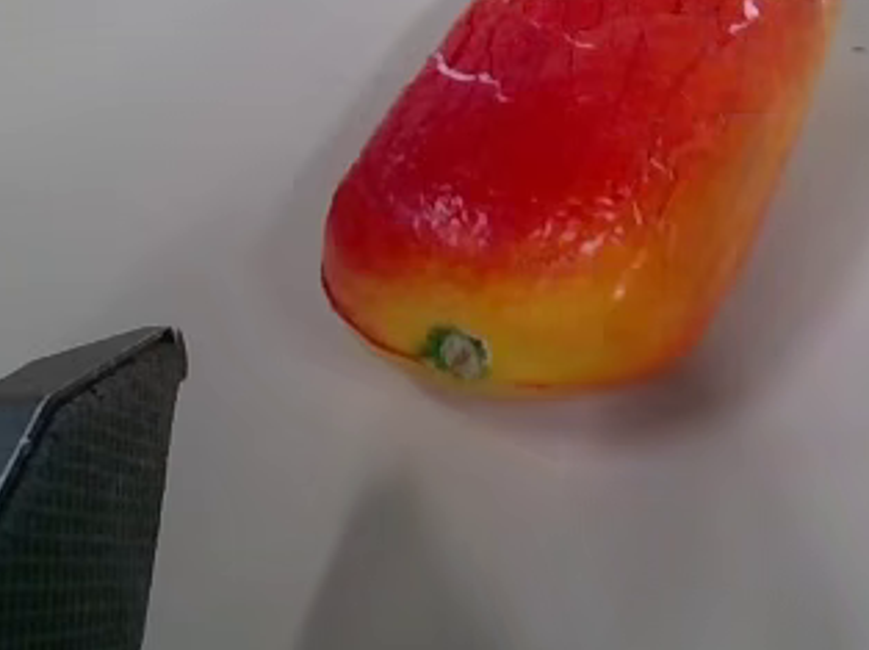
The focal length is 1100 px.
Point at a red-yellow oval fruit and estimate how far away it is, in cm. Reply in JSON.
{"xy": [546, 217], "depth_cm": 12.6}
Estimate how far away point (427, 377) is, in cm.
13.8
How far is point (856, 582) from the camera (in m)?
0.118
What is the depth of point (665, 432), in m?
0.132
